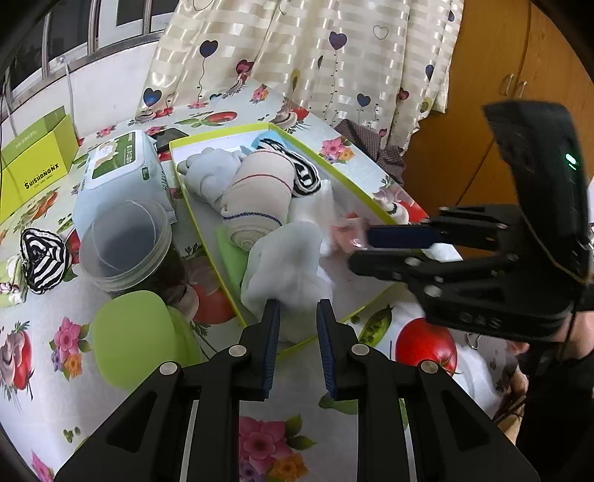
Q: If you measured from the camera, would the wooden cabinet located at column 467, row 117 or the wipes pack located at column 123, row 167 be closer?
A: wipes pack
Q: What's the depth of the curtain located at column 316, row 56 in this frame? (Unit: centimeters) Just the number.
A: 41.7
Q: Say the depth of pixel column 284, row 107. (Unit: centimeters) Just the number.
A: 36.9
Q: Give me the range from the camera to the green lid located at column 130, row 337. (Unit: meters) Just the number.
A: 0.078
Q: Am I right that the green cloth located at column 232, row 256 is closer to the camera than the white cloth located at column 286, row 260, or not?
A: No.
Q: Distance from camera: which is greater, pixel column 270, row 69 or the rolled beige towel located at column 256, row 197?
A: pixel column 270, row 69
